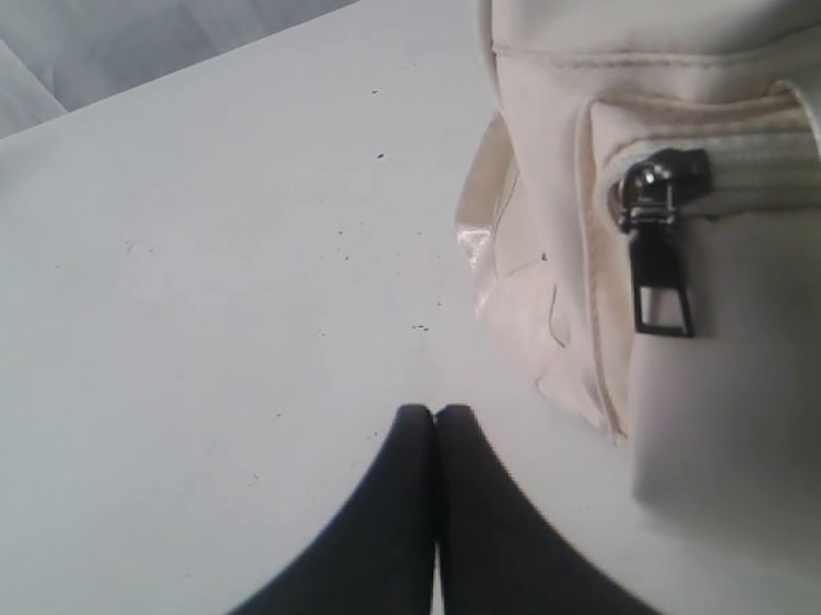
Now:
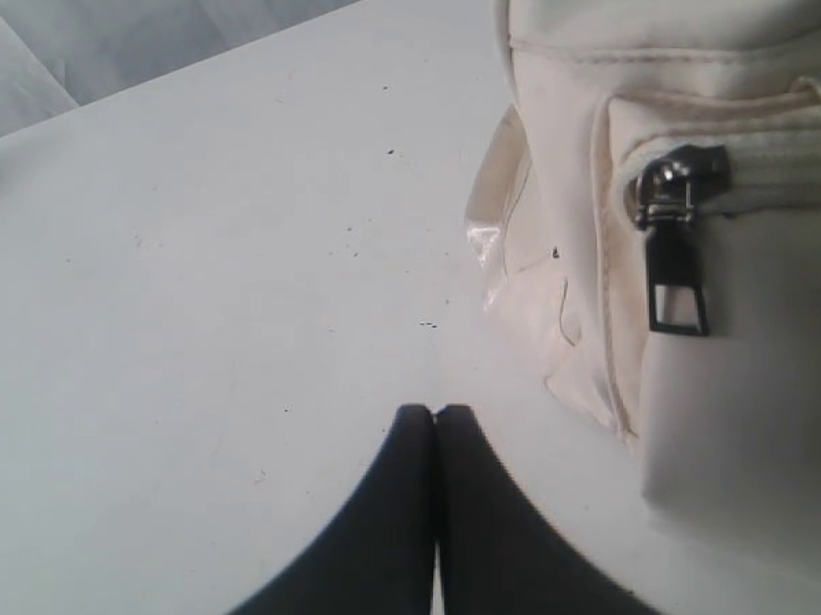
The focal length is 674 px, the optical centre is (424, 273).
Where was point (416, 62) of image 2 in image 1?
[404, 65]
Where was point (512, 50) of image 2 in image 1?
[495, 55]
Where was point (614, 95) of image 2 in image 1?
[595, 99]
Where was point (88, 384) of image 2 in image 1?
[80, 392]
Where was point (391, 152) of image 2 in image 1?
[380, 155]
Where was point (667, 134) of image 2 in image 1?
[648, 137]
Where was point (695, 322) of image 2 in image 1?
[680, 324]
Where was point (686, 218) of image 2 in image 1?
[669, 220]
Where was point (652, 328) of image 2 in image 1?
[638, 329]
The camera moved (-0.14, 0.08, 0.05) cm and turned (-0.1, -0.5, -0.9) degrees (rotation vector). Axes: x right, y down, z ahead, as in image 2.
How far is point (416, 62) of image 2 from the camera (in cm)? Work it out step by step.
In image 1: (404, 65)
Lens distortion: small
With the camera's turn undone = (404, 65) rotated by (0.1, 0.5, 0.9) degrees = (413, 64)
Disparity in x = 413 - 416 = -3 px, too small to triangulate
Estimated depth ≈ 44.8 cm
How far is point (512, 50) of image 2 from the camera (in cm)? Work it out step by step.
In image 1: (495, 55)
Lens distortion: small
With the camera's turn undone = (495, 55) rotated by (0.1, 0.5, 0.9) degrees = (504, 55)
Disparity in x = 504 - 512 = -8 px, too small to triangulate
Estimated depth ≈ 13.9 cm
